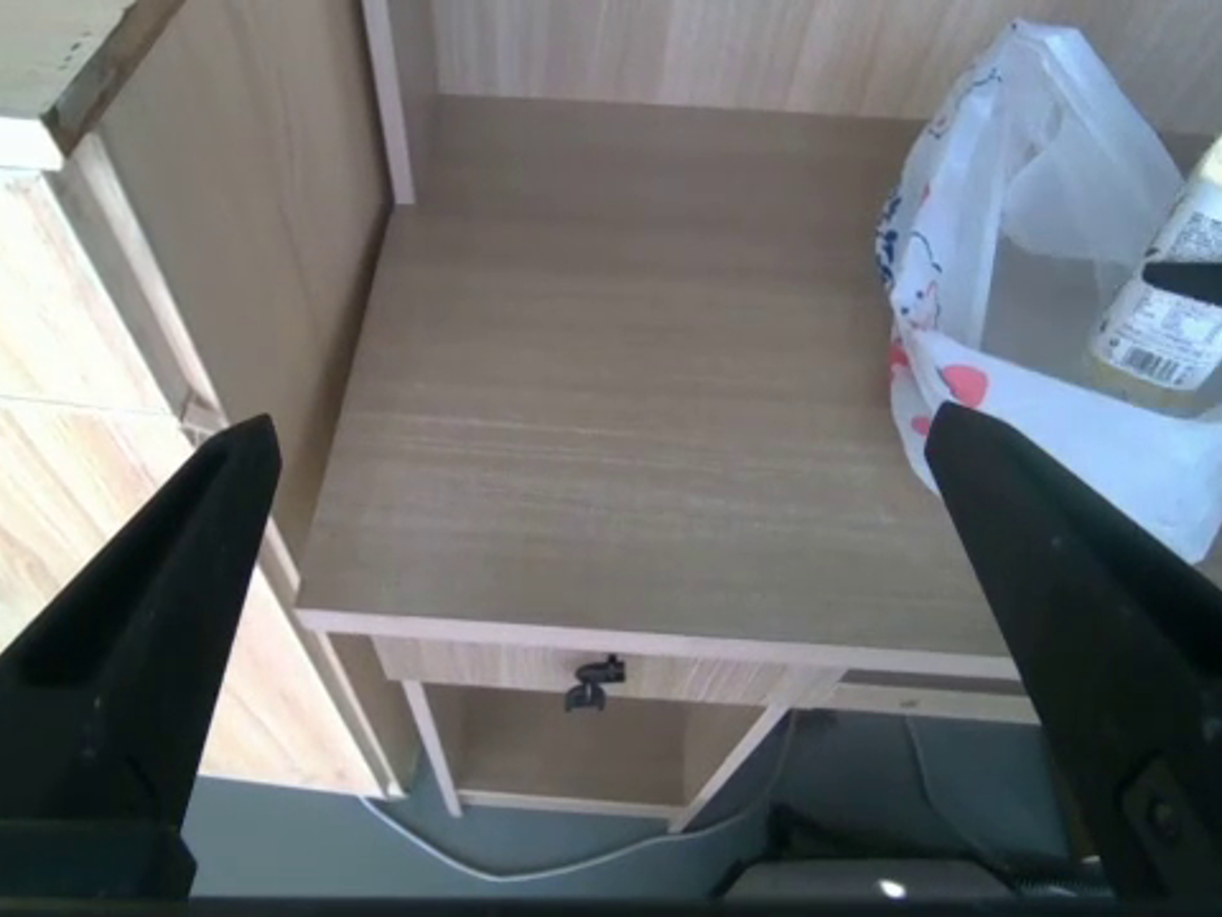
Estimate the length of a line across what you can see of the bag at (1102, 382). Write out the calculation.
True size ≈ 27.0 cm
Opposite edges: (914, 149), (1218, 525)
Size in pixels = √((1218 - 914)² + (525 - 149)²) = 484 px
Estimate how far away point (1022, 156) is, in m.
0.571
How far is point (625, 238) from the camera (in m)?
0.601
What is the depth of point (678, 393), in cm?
52.3
